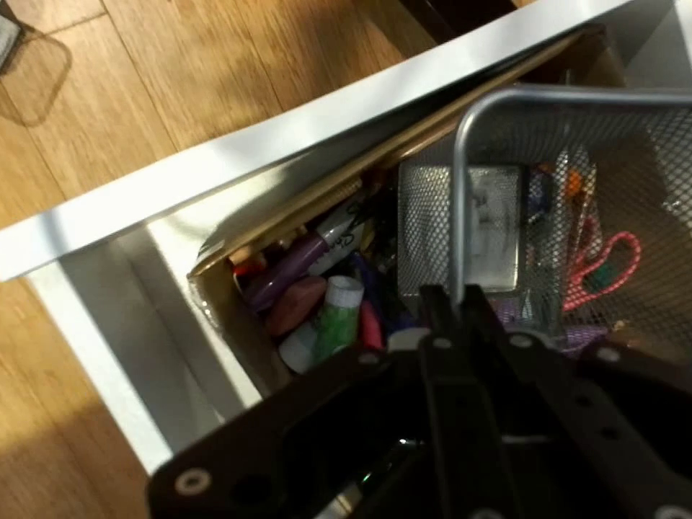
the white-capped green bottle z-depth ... 11 in
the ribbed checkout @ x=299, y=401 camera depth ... no ribbed checkout visible
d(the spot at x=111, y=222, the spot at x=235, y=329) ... 3 in
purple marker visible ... yes
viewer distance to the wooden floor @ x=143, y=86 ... 24 in
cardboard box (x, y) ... x=248, y=334
